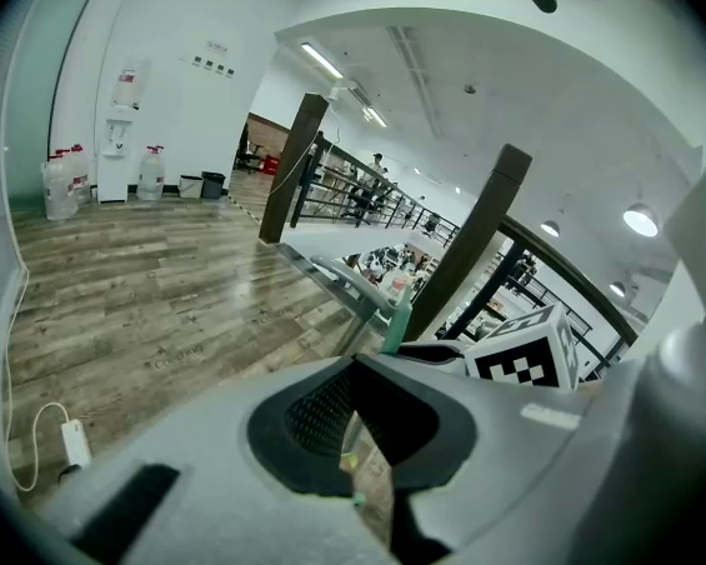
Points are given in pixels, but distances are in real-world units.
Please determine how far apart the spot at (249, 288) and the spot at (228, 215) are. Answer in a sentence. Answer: The vector from the spot at (249, 288) to the spot at (228, 215) has a length of 118 centimeters.
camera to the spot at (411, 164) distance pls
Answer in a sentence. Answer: Relative to the camera, the spot at (411, 164) sits at a depth of 491 centimeters.
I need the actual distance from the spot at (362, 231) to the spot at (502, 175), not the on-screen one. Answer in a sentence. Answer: The distance from the spot at (362, 231) to the spot at (502, 175) is 246 centimeters.
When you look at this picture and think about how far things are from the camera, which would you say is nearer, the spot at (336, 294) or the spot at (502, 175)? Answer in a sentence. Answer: For the spot at (336, 294) versus the spot at (502, 175), closer to the camera is the spot at (502, 175).
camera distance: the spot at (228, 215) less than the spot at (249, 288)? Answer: no
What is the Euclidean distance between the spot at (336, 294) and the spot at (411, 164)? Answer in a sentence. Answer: The distance separating the spot at (336, 294) and the spot at (411, 164) is roughly 538 centimeters.
